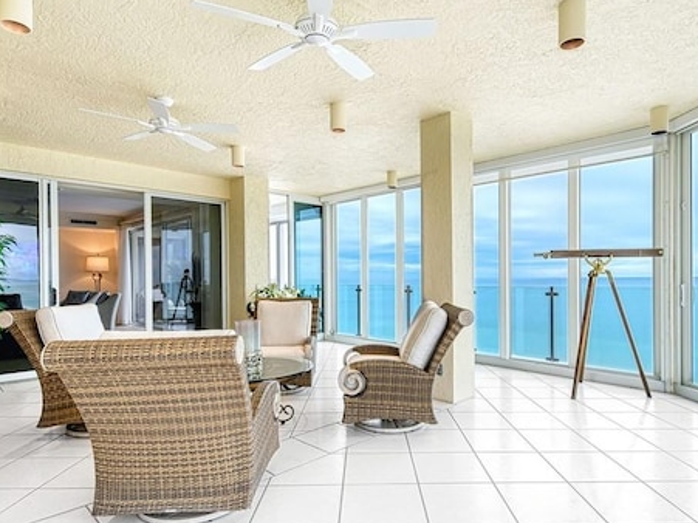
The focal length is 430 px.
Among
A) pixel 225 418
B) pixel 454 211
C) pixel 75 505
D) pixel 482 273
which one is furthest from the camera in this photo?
pixel 482 273

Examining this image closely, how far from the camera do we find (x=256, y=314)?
5.37 metres

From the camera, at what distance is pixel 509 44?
2754mm

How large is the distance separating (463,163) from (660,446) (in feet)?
8.83

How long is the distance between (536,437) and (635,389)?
81.1 inches

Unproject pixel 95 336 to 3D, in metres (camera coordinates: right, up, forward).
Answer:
(-1.95, -0.58, 3.44)

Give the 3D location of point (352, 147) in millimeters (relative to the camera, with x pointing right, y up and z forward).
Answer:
(50, 1347, 5156)

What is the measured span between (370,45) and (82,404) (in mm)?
2521

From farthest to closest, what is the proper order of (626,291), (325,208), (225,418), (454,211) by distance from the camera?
(325,208), (626,291), (454,211), (225,418)

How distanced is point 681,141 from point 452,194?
7.93ft

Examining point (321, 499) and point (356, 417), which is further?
point (356, 417)

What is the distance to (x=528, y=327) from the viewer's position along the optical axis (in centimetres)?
538

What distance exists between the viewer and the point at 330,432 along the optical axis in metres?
3.21

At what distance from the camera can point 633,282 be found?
181 inches

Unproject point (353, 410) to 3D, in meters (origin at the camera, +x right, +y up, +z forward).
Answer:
(0.04, -1.11, 3.18)

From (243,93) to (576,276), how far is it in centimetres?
400

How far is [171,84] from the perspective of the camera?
3397mm

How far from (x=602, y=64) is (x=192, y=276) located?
5783mm

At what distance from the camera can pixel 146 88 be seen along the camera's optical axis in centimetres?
347

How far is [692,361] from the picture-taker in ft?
13.2

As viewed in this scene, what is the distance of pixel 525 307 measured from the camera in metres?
5.41

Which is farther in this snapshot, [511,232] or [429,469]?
[511,232]

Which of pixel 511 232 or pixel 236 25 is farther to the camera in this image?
pixel 511 232
